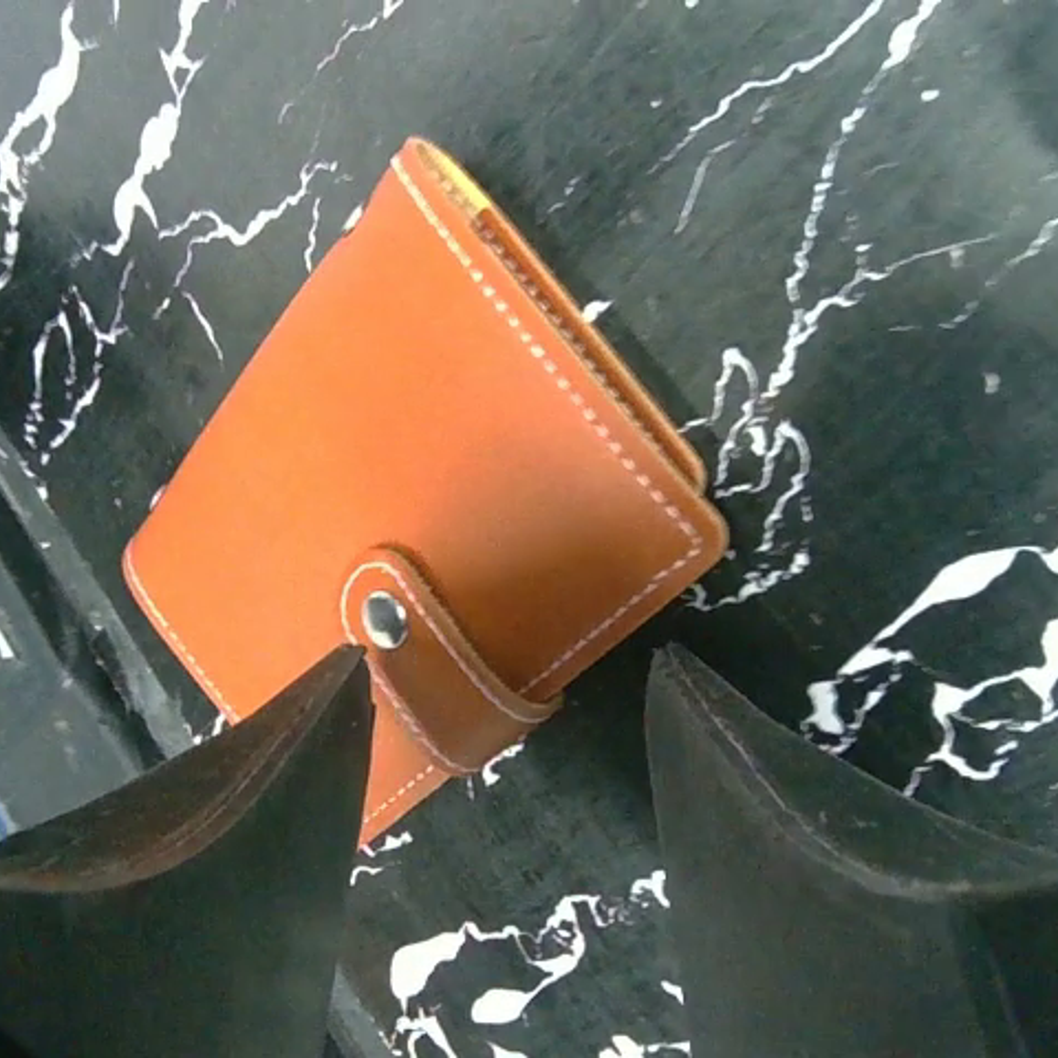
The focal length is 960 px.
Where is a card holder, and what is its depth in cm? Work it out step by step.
Position in the image: (437, 505)
Edge pixels: (258, 350), (568, 683)
Span in the image = √((568 - 258)² + (683 - 350)²) = 455 px
Physical span ≈ 7.8 cm
Distance = focal length · physical span / span in the image = 960 · 7.8 / 455 = 16.5 cm
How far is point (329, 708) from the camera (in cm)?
11.6
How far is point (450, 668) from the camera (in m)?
0.151
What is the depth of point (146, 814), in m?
0.081
